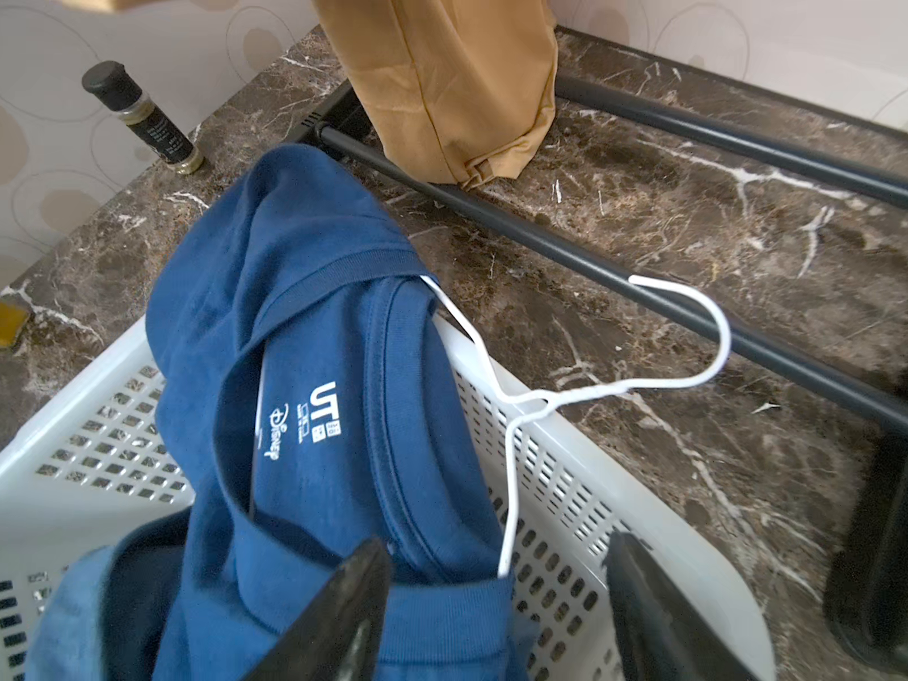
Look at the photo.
Which direction and how far sideways to align the fingertips with the basket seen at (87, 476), in m? 0.263 m to the left
How far is it, along the gripper's heading, from the fingertips to the basket, in m? 0.116 m
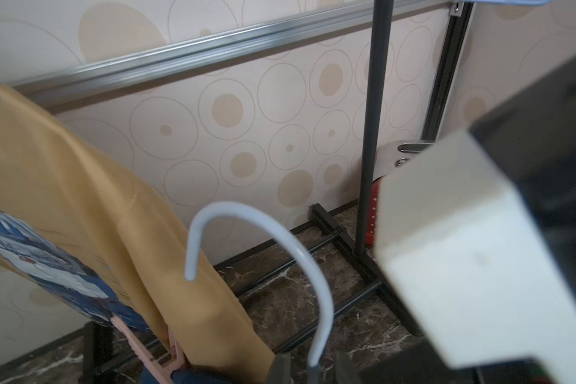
Which direction and how far sideways to align the fingertips with the pink plastic clothespin, in m? 0.113 m to the left
How far is it, along the gripper's heading, from the fingertips to the pink plastic clothespin, in m? 0.059 m
